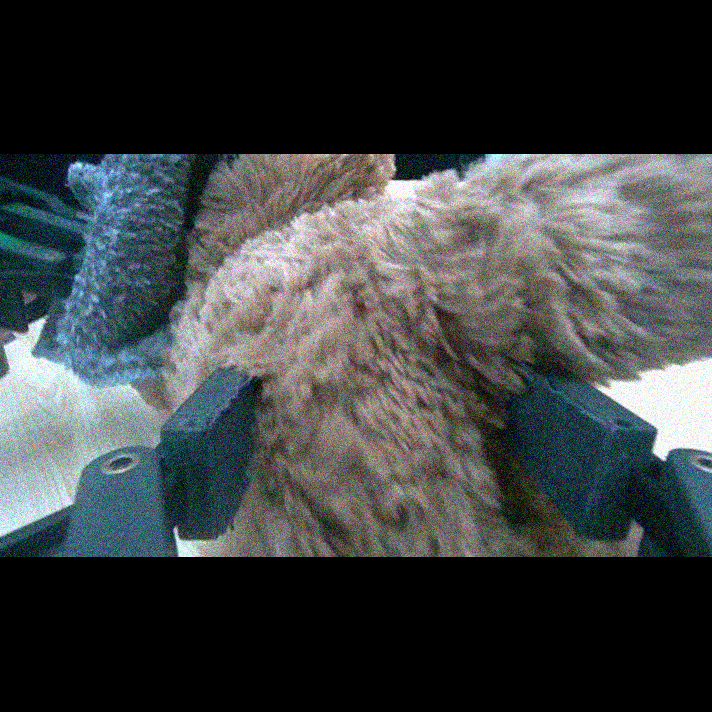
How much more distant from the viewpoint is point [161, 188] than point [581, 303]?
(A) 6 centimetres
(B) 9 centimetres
A
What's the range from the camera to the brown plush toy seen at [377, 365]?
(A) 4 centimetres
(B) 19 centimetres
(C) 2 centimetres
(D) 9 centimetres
D
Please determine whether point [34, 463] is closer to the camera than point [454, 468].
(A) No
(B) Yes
A
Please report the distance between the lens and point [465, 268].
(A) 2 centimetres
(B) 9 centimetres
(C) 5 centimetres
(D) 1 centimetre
B
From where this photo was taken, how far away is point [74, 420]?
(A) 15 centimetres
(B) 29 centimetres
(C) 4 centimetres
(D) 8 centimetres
B
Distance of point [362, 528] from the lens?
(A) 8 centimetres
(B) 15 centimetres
A
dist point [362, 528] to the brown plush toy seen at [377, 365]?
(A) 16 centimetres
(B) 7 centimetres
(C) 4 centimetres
C
